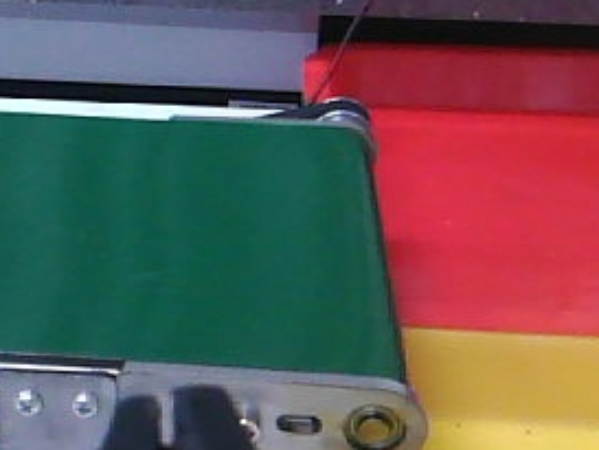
**Is it more than 20 cm from the camera to the surface at x=435, y=389?**
yes

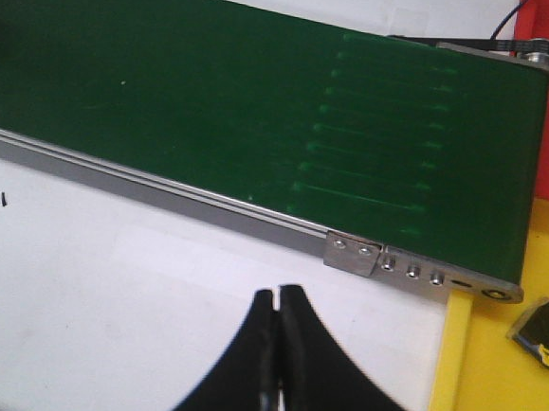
**Is it more than 24 cm from the camera to the surface at x=526, y=82?**
yes

